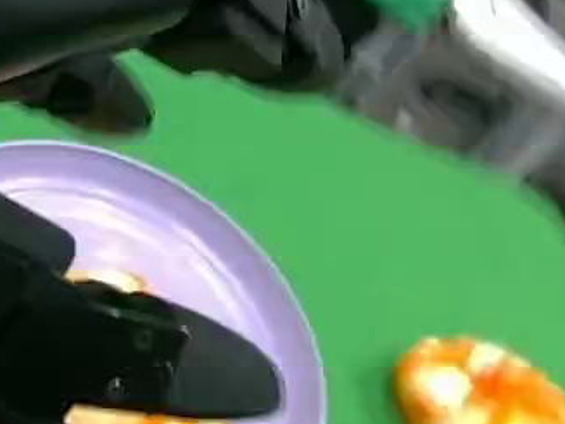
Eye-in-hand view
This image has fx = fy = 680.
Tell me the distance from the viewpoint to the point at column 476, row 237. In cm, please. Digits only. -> 59.2
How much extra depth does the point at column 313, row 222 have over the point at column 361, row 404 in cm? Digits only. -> 10.9
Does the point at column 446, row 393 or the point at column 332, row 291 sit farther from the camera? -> point at column 332, row 291
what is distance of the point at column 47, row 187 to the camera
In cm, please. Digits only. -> 31.9
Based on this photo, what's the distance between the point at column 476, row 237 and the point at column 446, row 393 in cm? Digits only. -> 26.2
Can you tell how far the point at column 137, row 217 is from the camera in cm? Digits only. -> 34.2
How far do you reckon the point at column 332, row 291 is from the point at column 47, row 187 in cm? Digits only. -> 18.1
